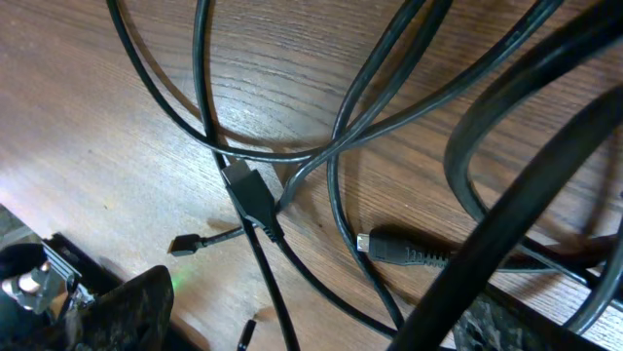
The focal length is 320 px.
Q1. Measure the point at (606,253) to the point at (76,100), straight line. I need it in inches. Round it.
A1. 15 in

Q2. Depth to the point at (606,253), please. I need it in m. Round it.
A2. 0.12 m

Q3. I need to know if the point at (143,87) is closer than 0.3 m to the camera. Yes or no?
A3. yes

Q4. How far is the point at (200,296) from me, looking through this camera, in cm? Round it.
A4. 31 cm

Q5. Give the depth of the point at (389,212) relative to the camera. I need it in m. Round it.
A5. 0.16 m

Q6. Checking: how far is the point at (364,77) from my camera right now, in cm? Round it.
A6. 13 cm

